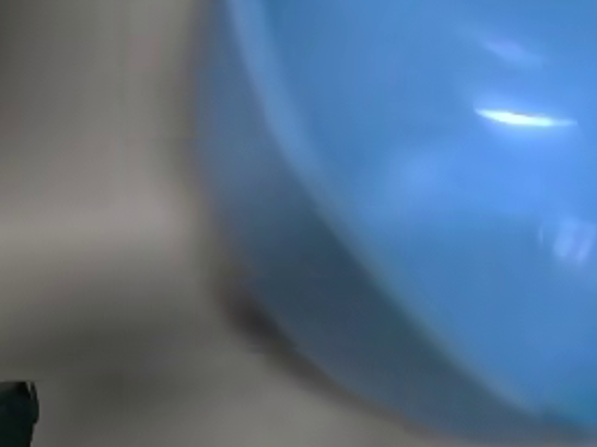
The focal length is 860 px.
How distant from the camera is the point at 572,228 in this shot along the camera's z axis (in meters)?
0.213

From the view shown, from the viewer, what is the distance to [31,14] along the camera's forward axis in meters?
0.171

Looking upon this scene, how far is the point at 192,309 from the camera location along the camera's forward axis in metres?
0.167

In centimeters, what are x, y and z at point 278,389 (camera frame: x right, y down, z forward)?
(-0.4, 3.4, 17.1)

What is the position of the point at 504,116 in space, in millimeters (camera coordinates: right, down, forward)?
(51, -26, 221)

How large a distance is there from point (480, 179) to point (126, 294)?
9.8 centimetres

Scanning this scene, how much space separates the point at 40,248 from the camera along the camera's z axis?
0.152 meters

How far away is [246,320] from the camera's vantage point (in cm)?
17.4

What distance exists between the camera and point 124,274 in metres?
0.161

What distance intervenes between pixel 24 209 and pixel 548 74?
135mm

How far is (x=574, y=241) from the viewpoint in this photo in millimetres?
212

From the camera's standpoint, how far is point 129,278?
0.528ft

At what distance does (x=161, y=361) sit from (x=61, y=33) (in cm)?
6.9

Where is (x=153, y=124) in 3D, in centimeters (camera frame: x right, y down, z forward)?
(-3.0, -2.0, 17.9)

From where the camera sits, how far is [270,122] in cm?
11.9
